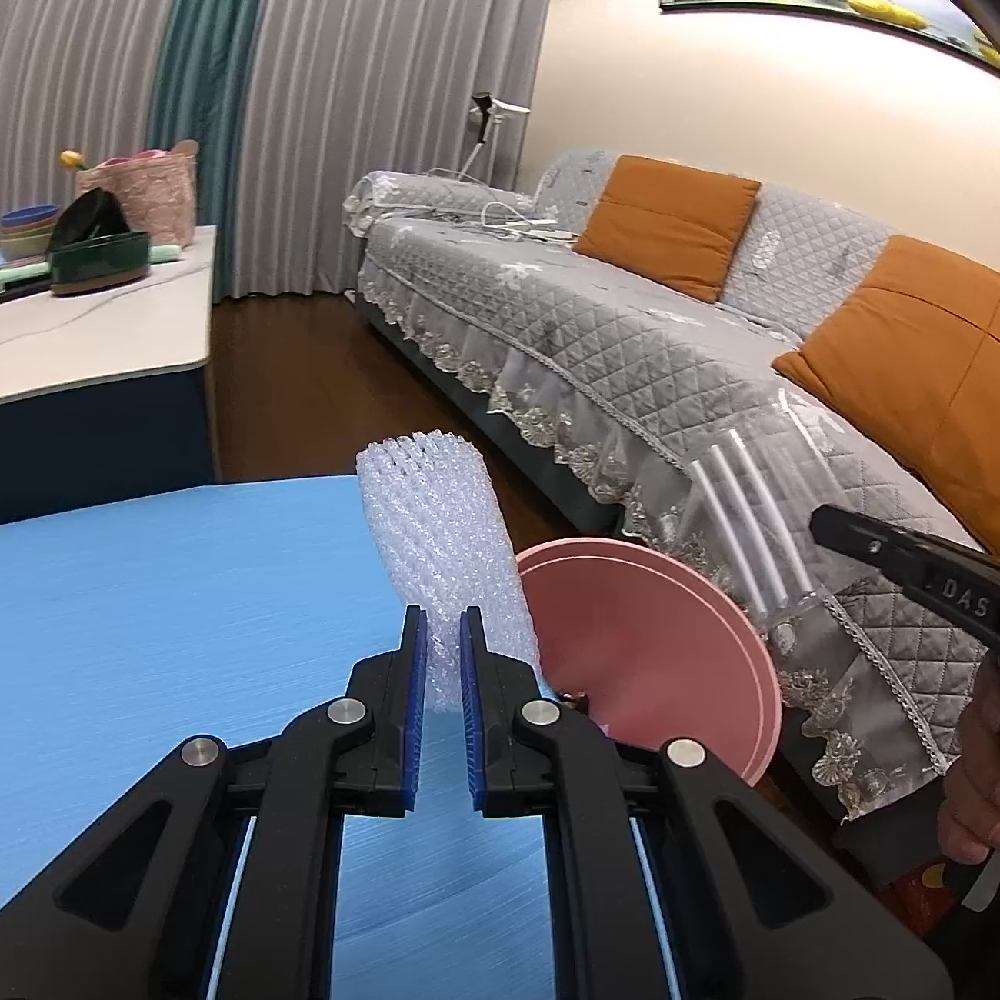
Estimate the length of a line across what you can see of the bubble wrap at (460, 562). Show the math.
Real size ≈ 4.0 cm
Endpoints: (393, 584), (511, 547)
Size in pixels = √((511 − 393)² + (584 − 547)²) = 124 px
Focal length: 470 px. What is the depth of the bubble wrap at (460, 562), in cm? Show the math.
Depth = focal length × real size ÷ size in pixels = 470 × 4.0 ÷ 124 = 15.2 cm
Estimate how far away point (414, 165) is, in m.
1.761
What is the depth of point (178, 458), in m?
0.283
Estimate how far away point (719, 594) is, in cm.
35.1
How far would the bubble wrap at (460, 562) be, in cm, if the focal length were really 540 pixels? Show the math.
Depth = focal length × real size ÷ size in pixels = 540 × 4.0 ÷ 124 = 17.4 cm
